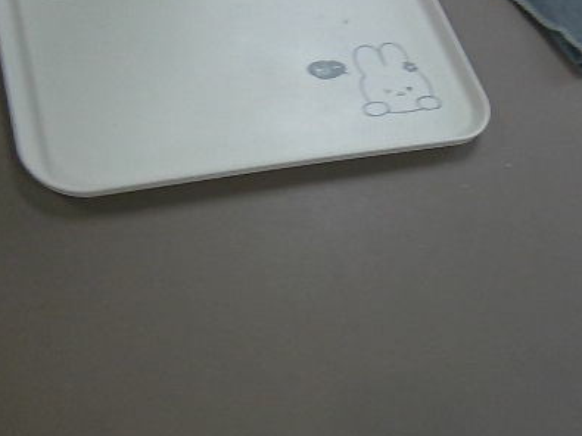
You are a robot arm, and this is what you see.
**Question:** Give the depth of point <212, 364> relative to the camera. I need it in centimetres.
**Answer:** approx. 36.6 cm

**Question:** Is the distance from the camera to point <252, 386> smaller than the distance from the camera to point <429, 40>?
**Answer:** yes

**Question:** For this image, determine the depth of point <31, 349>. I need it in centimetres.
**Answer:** approx. 35.6 cm

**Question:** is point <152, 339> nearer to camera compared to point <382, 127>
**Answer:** yes

